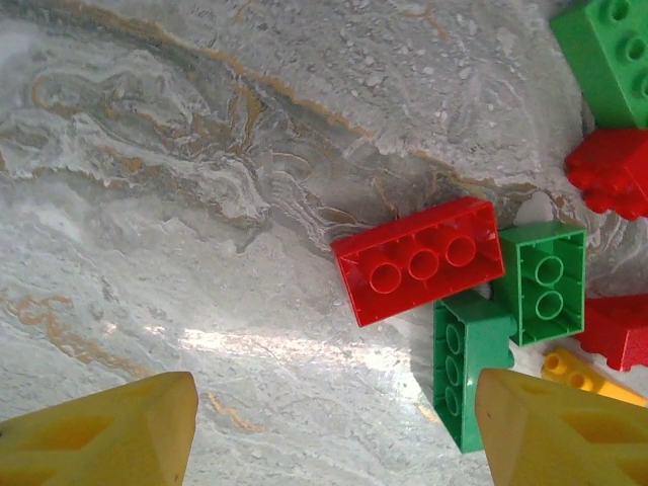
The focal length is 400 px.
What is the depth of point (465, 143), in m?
0.17
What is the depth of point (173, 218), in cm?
15.6
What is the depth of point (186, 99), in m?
0.15
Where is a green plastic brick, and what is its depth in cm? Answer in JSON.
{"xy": [473, 328], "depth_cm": 15.5}
